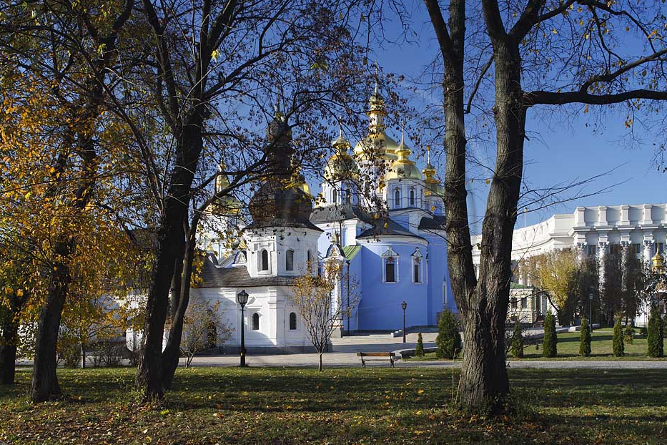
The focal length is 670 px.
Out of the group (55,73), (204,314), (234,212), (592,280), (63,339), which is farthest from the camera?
(592,280)

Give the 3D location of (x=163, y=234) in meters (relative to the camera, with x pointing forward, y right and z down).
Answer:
(10.23, -2.59, 0.18)

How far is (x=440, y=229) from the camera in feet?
30.4

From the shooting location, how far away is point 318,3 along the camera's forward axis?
10227 millimetres

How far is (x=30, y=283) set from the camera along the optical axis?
13.3m

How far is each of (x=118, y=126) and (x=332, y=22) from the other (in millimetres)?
4284

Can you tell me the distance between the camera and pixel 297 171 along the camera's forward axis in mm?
11117

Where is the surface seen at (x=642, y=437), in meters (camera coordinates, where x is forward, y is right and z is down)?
(7.04, 3.26, 2.27)

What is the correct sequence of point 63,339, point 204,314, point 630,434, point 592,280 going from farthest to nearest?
point 592,280 > point 204,314 > point 63,339 > point 630,434

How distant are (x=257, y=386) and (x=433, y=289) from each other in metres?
44.0

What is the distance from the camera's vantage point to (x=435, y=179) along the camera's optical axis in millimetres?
8669

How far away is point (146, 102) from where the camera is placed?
37.8 feet

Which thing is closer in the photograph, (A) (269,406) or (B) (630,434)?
(B) (630,434)

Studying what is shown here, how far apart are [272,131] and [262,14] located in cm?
292

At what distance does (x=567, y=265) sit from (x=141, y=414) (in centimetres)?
5335

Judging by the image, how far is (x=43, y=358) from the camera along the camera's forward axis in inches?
449

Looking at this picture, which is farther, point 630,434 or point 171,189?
point 171,189

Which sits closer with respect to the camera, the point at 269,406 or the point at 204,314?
the point at 269,406

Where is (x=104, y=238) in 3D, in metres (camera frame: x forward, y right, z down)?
(12.27, -4.17, 0.29)

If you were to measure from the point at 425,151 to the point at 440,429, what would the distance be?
11.7 feet

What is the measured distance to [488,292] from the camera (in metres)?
7.88

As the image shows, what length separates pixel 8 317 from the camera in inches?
621

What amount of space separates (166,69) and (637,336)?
129 feet
